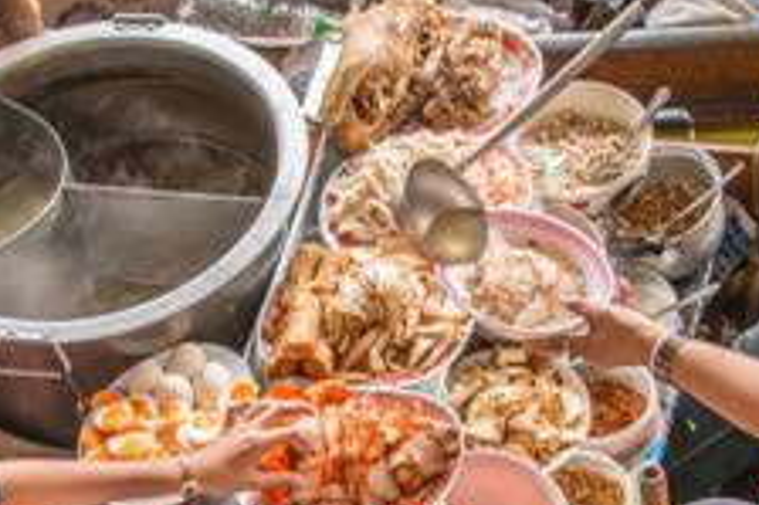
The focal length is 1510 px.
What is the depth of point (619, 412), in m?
3.492
